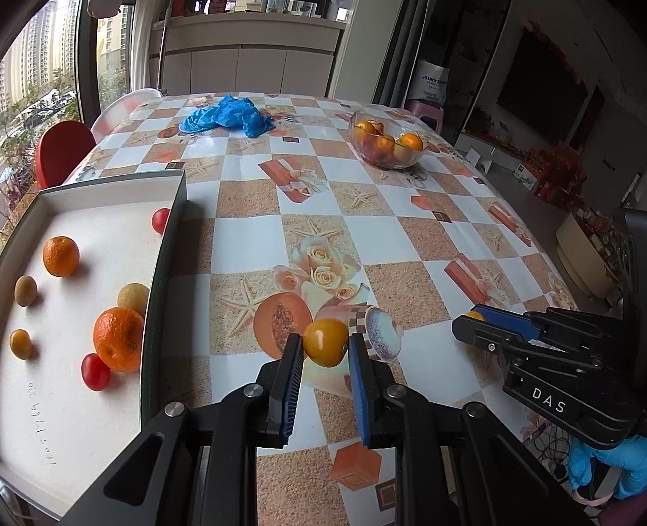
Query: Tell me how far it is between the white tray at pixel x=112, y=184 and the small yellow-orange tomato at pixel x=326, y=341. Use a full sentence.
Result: Between the white tray at pixel x=112, y=184 and the small yellow-orange tomato at pixel x=326, y=341, the distance is 259 mm.
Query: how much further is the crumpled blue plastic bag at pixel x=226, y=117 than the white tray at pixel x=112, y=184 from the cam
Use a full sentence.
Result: The depth of the crumpled blue plastic bag at pixel x=226, y=117 minus the depth of the white tray at pixel x=112, y=184 comes out to 156 mm.
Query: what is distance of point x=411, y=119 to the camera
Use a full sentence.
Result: The range from the camera to point x=411, y=119 is 595 mm.
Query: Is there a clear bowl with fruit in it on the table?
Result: Yes, a clear bowl holding orange fruit is near the far side of the table.
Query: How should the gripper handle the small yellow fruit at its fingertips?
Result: Close the jaws gently around its sides so the soft fruit isn't squashed.
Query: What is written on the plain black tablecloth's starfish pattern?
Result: The tablecloth isn't plain black; it's checkered and patterned.
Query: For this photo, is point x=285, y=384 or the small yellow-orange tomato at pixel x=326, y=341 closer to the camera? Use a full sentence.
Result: Out of point x=285, y=384 and the small yellow-orange tomato at pixel x=326, y=341, closest to the camera is point x=285, y=384.
